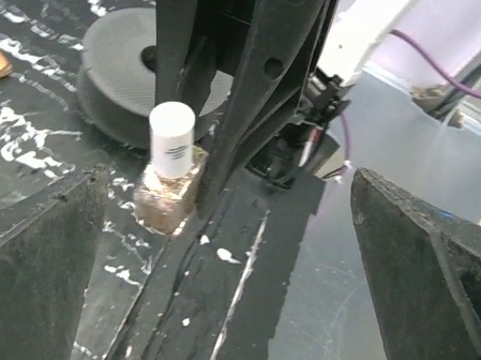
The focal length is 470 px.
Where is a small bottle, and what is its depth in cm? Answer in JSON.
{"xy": [167, 184], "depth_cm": 18.8}
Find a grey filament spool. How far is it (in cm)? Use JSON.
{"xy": [120, 38], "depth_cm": 60.4}
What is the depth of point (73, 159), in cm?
54.8
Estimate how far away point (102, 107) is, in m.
0.569
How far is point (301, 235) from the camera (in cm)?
59.8
